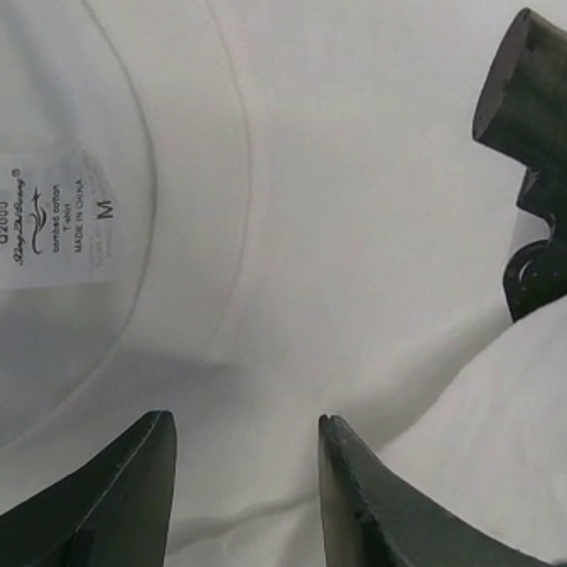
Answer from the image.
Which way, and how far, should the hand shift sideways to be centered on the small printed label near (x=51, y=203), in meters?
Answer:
Should be 0.042 m to the left.
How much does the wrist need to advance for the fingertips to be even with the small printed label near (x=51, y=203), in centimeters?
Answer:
3.5 cm forward.
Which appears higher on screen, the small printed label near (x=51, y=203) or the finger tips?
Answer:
The small printed label near (x=51, y=203) is higher in the frame.
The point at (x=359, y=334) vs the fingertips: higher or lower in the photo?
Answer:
In the photo, the point at (x=359, y=334) appears higher than the fingertips.
